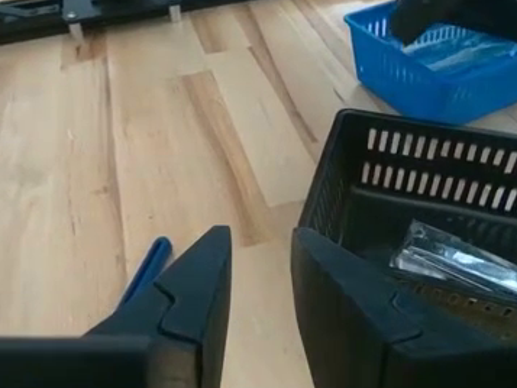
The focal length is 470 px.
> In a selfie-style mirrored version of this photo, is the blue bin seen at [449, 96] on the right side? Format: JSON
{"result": "no"}
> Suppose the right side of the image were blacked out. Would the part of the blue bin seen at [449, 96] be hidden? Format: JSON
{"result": "yes"}
